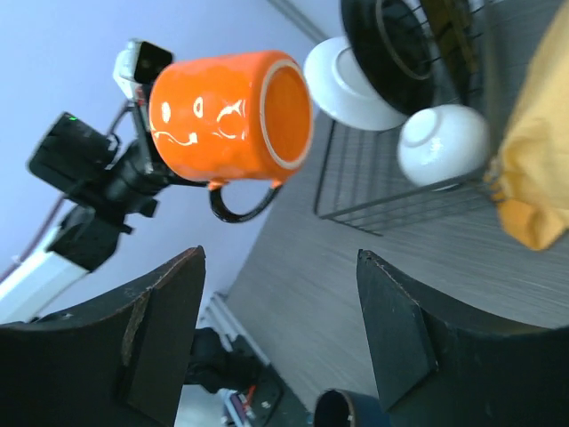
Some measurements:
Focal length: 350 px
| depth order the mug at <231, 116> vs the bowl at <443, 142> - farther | bowl |
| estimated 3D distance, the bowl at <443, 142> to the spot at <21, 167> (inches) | 29 |
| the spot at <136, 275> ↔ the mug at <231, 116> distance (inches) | 28 |
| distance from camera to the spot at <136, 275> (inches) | 32 |
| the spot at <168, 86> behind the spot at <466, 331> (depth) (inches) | 6 |
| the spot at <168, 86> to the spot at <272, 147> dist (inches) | 3 |
